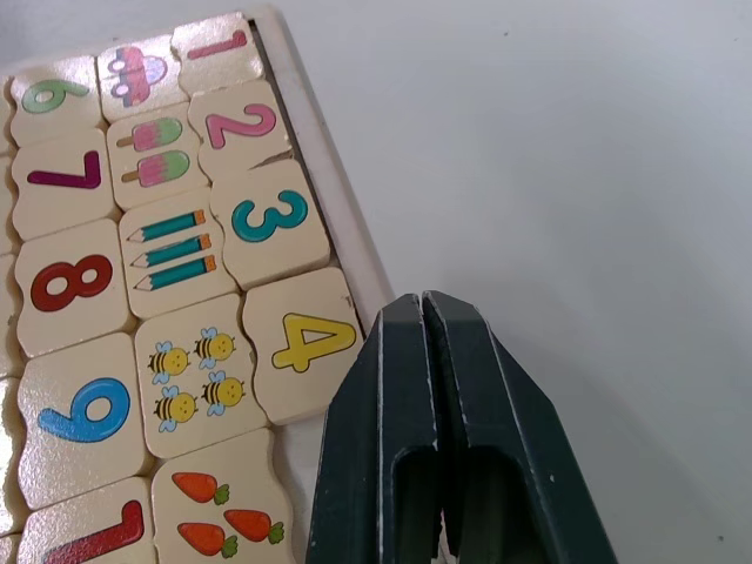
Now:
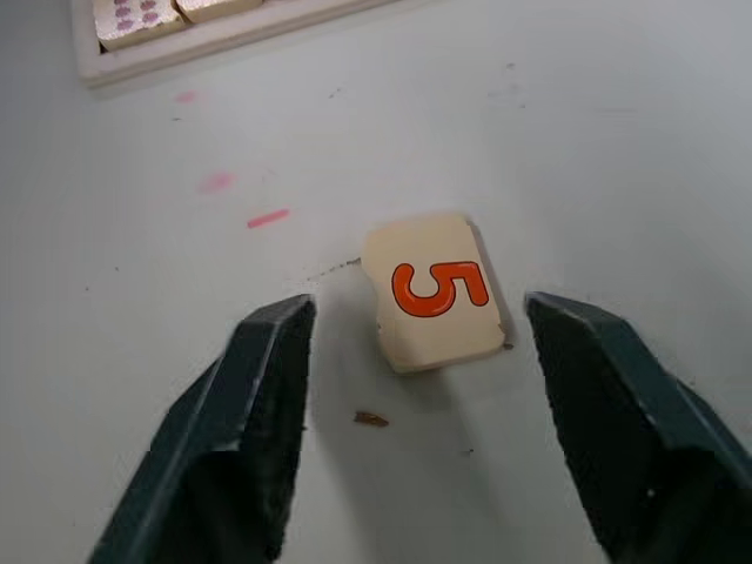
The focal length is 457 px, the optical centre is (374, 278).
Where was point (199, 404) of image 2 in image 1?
on the gripper
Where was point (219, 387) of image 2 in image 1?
on the gripper
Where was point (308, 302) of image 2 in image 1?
on the gripper
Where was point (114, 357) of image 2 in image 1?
out of view
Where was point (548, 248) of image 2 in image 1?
out of view
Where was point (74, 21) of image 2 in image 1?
out of view
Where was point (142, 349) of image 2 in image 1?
out of view
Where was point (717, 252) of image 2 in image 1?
out of view
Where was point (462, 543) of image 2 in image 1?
out of view
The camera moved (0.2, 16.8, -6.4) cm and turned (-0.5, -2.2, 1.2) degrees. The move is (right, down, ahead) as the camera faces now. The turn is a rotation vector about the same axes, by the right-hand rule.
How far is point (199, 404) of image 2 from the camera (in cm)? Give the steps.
Same point in image 1: it moves with the camera, so can't triangulate
Estimated depth ≈ 6.4 cm
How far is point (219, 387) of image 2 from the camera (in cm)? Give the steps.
Same point in image 1: it moves with the camera, so can't triangulate
Estimated depth ≈ 6.5 cm
